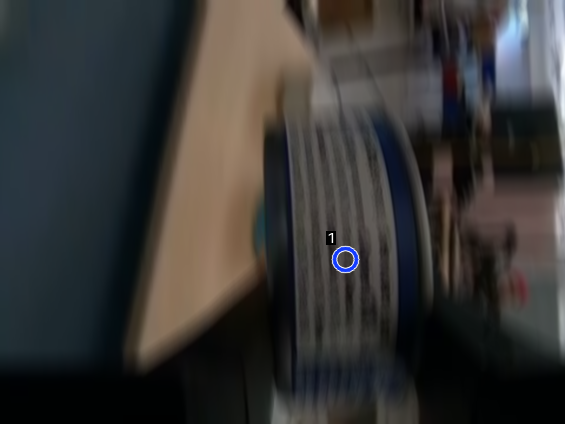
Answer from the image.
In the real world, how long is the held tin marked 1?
I'd say 6.9 cm.
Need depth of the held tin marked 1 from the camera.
It's about 8.0 cm away.
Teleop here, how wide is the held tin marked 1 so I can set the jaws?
roughly 3.6 cm
